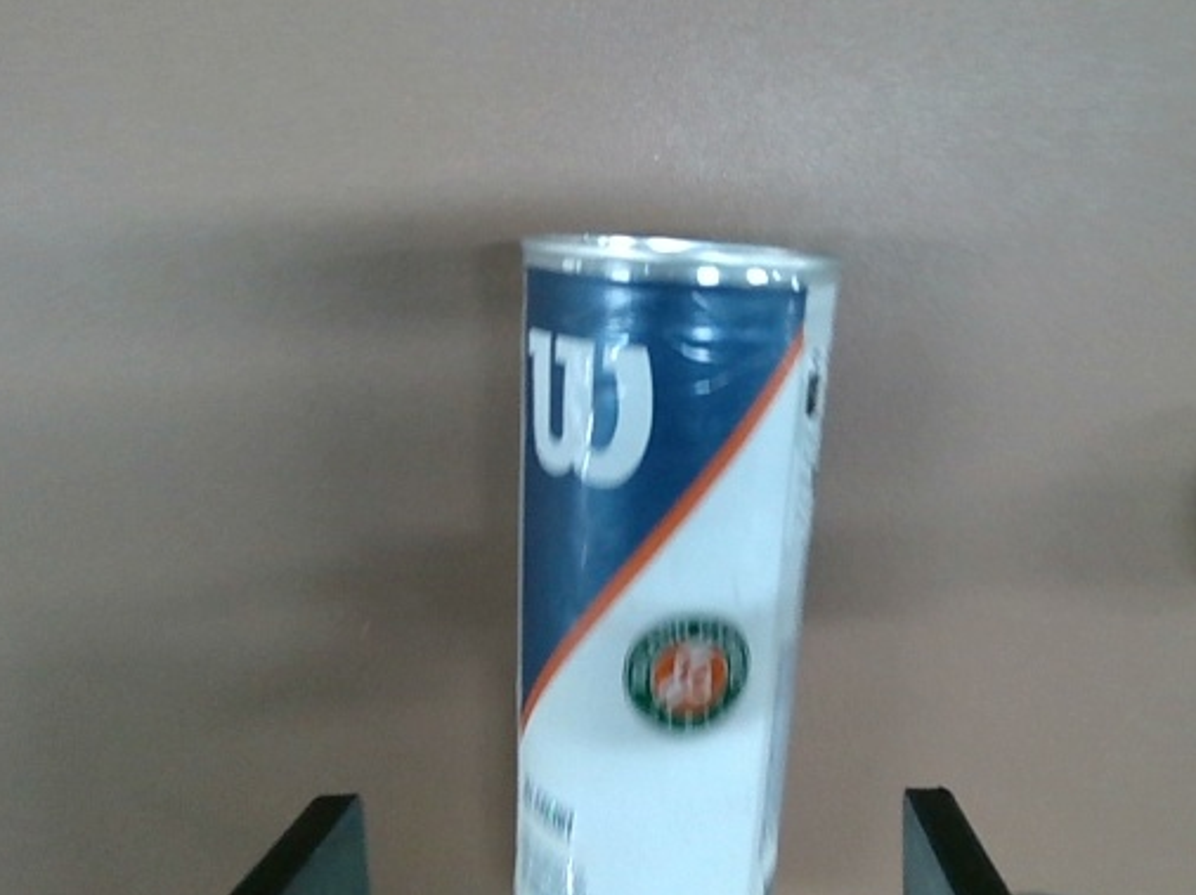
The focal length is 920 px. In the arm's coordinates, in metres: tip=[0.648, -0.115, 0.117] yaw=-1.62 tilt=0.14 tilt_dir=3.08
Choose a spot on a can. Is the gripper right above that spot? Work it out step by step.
Can: pixel (655, 660)
Where the gripper would land: (647, 674)
Offset right in the picture ~ 0.002 m
Offset up in the picture ~ 0.003 m
Picture right, in the arm's axes = (cos(yaw), sin(yaw)) = (cos(-1.62), sin(-1.62)) = (-0.049, -0.999)
Picture up, in the arm's axes = (-sin(yaw), cos(yaw)) = (0.999, -0.049)
Move = offset right * picture right + offset up * picture up = 0.002 * (-0.049, -0.999) + 0.003 * (0.999, -0.049) = (0.003, -0.002) m
New position = tip + move = (0.648, -0.115) + (0.003, -0.002) = (0.651, -0.117) m
Distance to move = sqrt(0.003**2 + (-0.002)**2) = 0.004 m
Lined up (within 0.02 m)? 0.004 < 0.02, so yes
